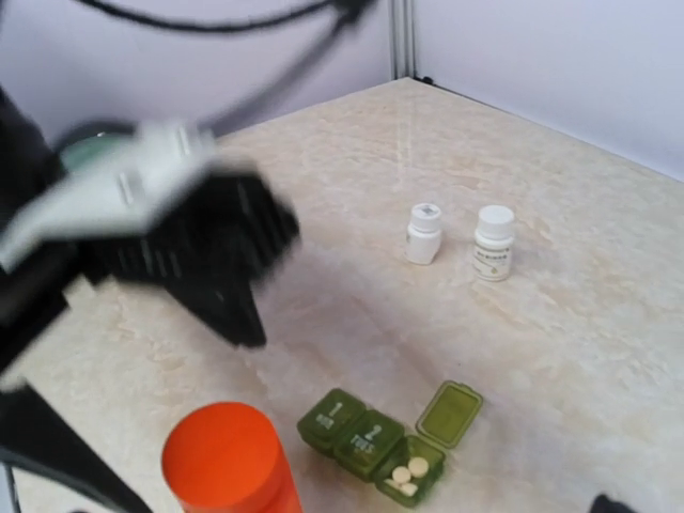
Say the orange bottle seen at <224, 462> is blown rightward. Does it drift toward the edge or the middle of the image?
the middle
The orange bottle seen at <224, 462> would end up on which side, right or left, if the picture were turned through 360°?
left
